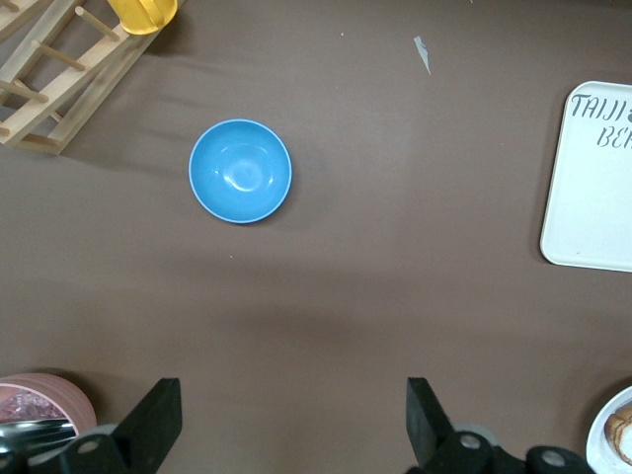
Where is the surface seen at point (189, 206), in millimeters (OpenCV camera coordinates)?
(-190, -50, 557)

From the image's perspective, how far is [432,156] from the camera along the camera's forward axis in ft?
1.819

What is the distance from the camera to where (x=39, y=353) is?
58.1cm

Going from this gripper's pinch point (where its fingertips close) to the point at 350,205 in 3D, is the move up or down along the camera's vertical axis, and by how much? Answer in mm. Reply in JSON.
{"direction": "up", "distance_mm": 114}

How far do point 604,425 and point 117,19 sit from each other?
0.937m

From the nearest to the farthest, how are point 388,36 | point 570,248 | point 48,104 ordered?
point 48,104
point 388,36
point 570,248

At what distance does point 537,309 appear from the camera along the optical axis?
587 mm

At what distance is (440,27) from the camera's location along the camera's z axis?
532mm

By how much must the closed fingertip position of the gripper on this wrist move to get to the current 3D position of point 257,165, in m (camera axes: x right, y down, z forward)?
(-0.077, -0.169, 0.373)

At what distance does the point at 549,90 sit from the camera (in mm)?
545

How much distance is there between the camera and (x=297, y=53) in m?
0.532

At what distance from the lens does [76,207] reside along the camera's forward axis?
1.817 ft

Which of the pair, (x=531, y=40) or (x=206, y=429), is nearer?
(x=531, y=40)

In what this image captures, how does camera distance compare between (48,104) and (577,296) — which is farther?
(577,296)

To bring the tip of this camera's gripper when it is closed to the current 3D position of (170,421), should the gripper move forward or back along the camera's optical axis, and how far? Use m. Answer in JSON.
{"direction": "back", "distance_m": 0.024}

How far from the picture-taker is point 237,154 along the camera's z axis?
0.532 meters

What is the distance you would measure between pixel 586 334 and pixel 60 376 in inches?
32.32

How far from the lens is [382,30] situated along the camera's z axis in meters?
0.531

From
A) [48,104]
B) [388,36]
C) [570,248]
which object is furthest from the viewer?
[570,248]

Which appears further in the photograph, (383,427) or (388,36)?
(383,427)

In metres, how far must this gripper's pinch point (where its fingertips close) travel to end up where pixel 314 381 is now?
0.458

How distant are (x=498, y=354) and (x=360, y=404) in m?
0.229

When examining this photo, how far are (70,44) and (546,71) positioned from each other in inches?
26.32

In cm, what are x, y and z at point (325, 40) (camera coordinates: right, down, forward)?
(0.9, -28.0, 53.1)

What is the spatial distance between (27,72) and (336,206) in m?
0.465

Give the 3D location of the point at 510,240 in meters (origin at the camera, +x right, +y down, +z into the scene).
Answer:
(0.287, -0.002, 0.573)

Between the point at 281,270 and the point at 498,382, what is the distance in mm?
386
